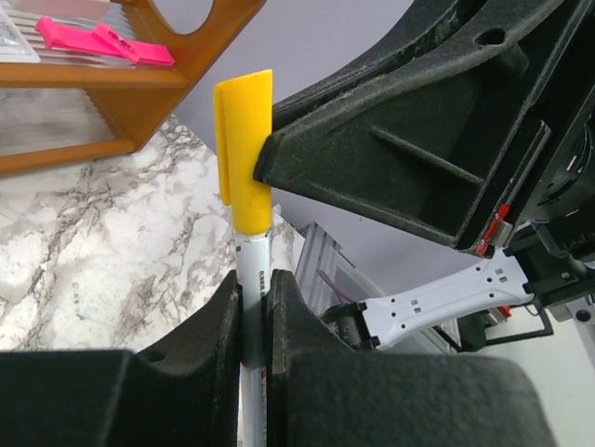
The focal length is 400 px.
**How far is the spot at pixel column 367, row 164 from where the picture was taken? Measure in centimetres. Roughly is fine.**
12

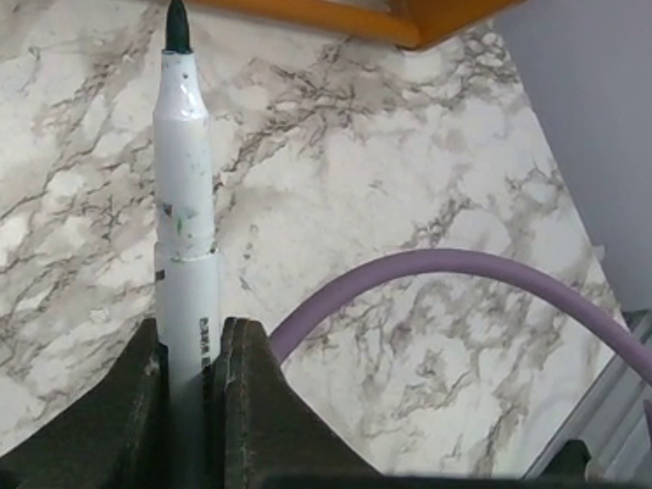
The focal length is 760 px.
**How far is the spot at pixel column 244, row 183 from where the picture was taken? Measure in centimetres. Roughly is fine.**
47

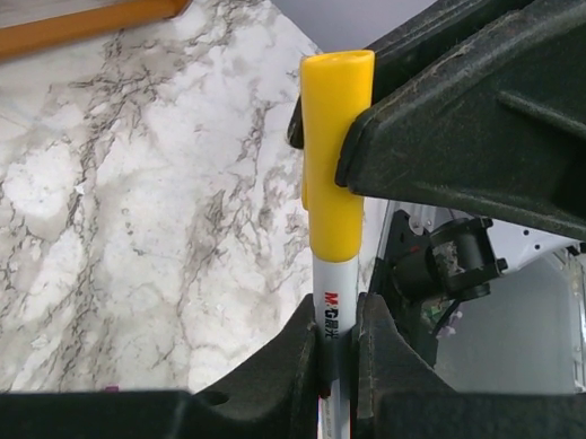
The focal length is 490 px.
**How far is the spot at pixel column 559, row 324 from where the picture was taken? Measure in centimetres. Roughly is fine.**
86

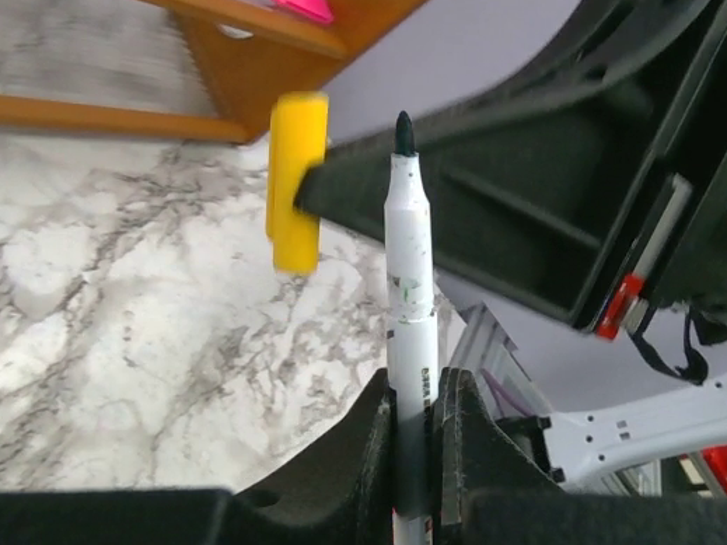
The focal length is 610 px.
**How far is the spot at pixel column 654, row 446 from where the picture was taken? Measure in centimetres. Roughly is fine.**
47

